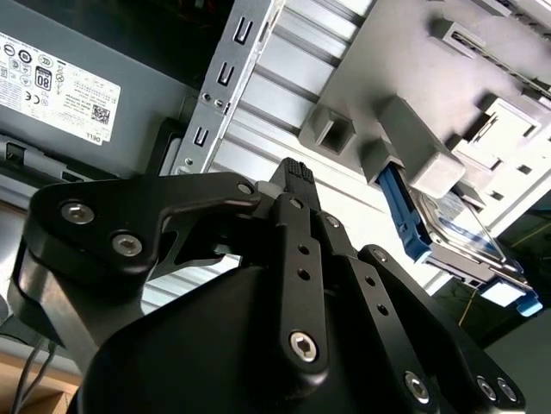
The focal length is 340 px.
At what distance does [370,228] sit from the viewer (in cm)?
43.4

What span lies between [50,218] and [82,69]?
15.5 cm

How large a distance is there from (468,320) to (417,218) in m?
1.808

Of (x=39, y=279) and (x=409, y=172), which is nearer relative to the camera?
(x=39, y=279)

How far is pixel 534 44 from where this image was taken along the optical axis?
11.90 inches

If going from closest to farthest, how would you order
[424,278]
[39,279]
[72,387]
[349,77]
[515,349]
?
[39,279] < [349,77] < [424,278] < [72,387] < [515,349]

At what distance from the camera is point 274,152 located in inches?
15.04

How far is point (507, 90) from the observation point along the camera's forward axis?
32.6cm

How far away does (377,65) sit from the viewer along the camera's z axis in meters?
0.322

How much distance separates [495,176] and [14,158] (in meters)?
0.442

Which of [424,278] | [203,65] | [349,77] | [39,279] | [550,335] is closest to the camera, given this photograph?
[39,279]

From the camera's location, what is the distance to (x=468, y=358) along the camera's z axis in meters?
0.087

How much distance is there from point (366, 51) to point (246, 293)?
30.1cm

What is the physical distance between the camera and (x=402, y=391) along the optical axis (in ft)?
0.210

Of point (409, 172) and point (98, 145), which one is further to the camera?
point (409, 172)

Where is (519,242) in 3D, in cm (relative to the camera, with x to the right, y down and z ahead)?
(104.0, 15.8, 142.9)

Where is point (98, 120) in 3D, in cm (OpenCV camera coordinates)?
(-10.6, -5.1, 20.3)

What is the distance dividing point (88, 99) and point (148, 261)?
0.545 feet

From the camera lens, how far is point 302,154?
38.3cm

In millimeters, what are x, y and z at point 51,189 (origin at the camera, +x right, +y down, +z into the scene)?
(-50, -4, 75)

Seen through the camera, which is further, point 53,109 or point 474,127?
point 474,127

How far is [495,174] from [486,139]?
0.177ft

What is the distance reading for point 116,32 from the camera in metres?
0.203
